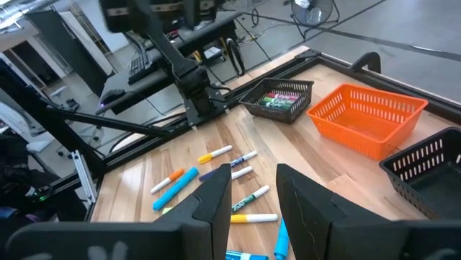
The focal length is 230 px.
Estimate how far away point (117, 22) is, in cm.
36.5
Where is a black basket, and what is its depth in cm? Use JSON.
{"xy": [285, 87], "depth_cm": 59.4}
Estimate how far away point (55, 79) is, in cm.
442.1
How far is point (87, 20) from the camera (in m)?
4.105
